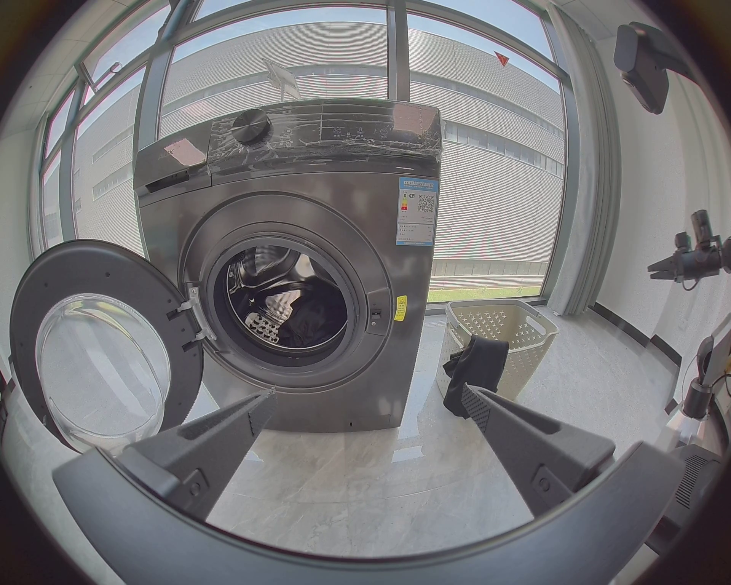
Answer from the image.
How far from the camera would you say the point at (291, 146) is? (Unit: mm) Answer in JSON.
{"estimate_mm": 237}
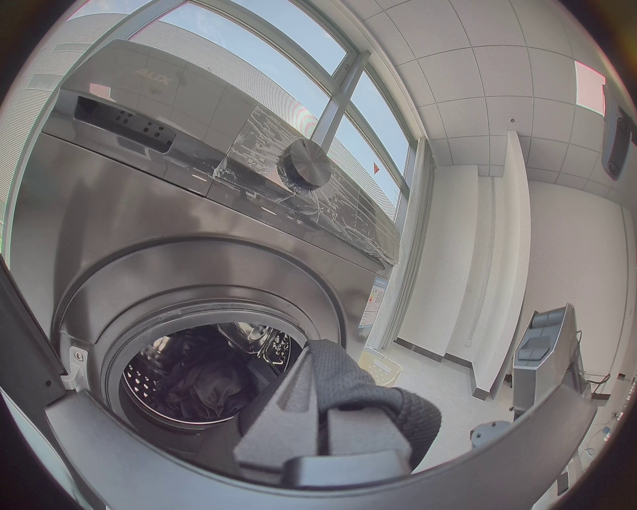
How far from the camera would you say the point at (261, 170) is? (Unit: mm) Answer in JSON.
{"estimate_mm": 150}
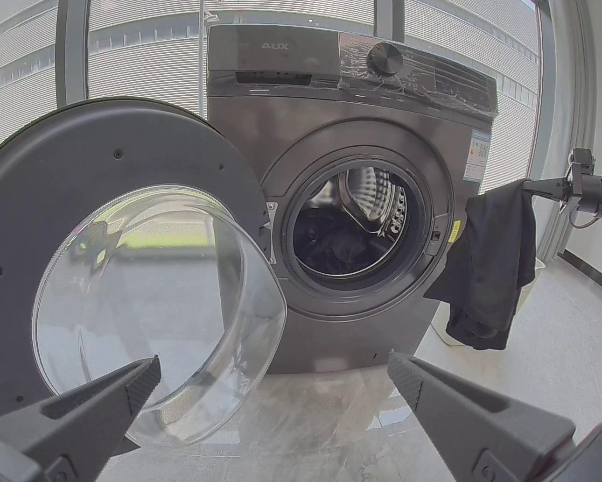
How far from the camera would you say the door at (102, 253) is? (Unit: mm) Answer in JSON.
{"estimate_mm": 165}
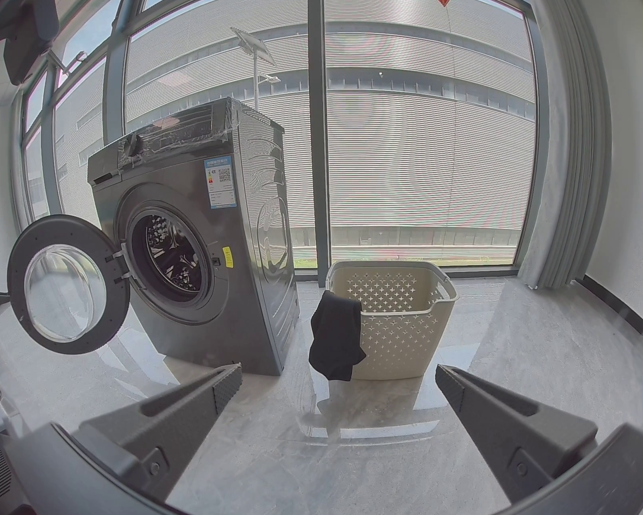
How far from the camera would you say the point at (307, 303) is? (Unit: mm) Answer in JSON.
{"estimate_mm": 1113}
